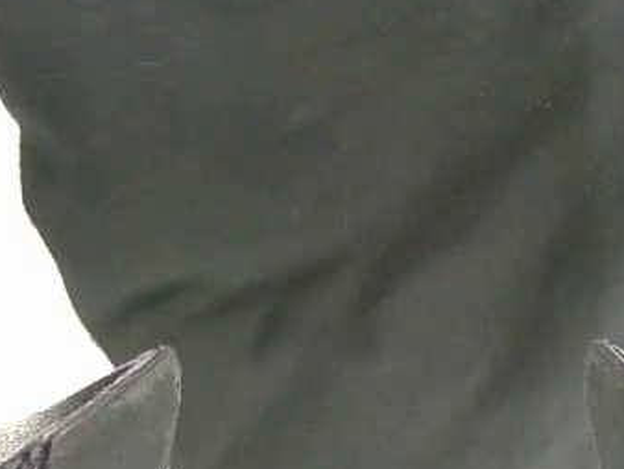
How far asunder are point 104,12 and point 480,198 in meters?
0.116

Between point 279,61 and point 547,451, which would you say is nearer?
point 279,61

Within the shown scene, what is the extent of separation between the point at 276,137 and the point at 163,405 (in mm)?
90

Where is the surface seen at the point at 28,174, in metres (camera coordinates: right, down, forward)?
(-0.074, -0.016, 0.201)

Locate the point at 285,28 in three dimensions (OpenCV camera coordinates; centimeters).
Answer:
(-0.7, -5.6, 20.1)

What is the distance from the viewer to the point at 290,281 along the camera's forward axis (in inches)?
8.48

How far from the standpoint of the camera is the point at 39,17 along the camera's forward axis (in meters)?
0.192

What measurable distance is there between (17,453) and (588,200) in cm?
17.8

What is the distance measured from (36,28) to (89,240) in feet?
0.182

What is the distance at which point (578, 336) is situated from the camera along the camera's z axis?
22.3 cm

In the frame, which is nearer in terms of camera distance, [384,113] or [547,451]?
[384,113]

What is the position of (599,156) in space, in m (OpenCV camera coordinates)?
(0.088, -0.024, 0.215)

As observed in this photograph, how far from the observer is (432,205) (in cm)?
21.6

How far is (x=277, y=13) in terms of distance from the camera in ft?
0.657

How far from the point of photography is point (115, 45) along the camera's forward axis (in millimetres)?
195

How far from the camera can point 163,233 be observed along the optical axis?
20.5cm

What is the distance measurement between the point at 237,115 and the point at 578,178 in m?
0.104

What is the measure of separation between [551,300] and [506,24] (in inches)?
3.34

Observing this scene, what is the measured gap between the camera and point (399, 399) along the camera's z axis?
0.730 feet

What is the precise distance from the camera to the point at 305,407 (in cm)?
22.1
